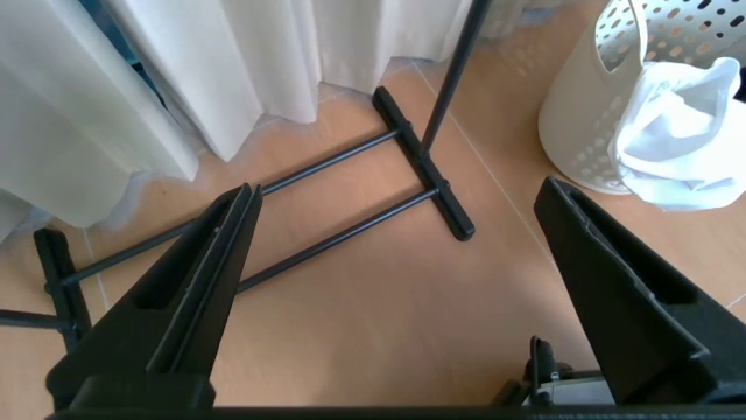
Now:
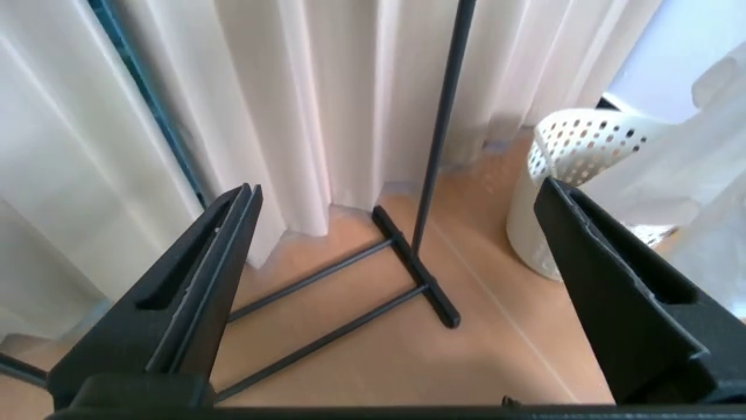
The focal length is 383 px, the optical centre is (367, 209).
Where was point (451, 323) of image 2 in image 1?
[463, 235]
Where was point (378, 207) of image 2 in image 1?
[381, 88]
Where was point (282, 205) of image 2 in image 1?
[258, 85]
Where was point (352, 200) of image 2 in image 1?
[349, 78]
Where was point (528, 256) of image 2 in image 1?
[564, 161]
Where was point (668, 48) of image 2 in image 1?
out of view
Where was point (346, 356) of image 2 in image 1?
[338, 269]
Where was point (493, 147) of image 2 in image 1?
[531, 16]
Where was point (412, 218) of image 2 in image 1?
[425, 109]
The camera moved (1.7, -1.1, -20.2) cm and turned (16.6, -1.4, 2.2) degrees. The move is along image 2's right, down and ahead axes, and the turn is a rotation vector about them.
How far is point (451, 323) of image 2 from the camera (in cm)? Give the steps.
In image 1: (463, 235)
Lens distortion: small
With the camera's turn undone = (463, 235) rotated by (-16.6, 1.4, -2.2) degrees = (483, 348)
Shift in x = 483 - 451 = 32 px
Pixels from centre = 483 - 367 = 116 px
Depth = (focal length * move right - pixels from centre * move ahead) / shift = (383 * 1.7 - 116 * (-20.2)) / 32 = (651.1 - (-2343.2)) / 32 = 2994.3 / 32 = 93.6 cm
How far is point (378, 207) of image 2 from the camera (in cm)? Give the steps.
In image 1: (381, 88)
Lens distortion: small
With the camera's turn undone = (381, 88) rotated by (-16.6, 1.4, -2.2) degrees = (387, 202)
Shift in x = 387 - 378 = 9 px, too small to triangulate
Depth ~ 114.3 cm
